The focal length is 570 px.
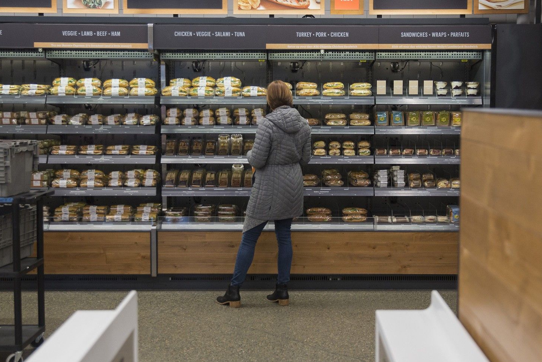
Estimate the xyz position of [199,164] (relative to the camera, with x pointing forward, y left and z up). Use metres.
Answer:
(5.87, 0.73, 0.17)

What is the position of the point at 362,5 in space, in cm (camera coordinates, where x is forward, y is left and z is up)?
(520, -84, 162)

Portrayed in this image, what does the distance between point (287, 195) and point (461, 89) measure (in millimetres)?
2122

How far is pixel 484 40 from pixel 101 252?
3.97 m

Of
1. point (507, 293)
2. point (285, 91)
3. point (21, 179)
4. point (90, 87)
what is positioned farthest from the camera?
point (90, 87)

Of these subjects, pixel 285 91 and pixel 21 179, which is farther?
pixel 285 91

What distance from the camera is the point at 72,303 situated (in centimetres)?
486

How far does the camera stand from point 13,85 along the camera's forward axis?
216 inches

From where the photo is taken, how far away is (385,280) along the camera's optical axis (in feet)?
17.1

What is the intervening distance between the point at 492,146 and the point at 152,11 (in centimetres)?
453

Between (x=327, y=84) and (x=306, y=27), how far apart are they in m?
0.56

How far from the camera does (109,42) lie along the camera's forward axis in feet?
17.2

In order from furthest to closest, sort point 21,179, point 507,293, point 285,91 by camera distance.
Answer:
point 285,91 > point 21,179 > point 507,293

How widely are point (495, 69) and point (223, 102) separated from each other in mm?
2518

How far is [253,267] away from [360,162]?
139cm

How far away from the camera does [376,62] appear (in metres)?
5.68

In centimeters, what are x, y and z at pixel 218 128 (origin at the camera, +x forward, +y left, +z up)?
(531, 49, 49)

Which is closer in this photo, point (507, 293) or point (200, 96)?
point (507, 293)

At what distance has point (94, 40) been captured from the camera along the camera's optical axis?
5.27 m

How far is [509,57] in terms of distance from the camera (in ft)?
16.6

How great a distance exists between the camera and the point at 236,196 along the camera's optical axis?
556cm

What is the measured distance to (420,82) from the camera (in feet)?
18.1

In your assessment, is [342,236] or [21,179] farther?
[342,236]
